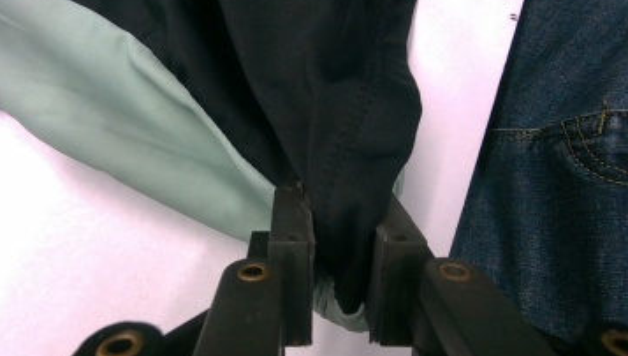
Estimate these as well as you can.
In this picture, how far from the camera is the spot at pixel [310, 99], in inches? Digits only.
3.9

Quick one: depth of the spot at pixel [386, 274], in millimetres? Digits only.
77

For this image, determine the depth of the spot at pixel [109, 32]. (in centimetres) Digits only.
12.0

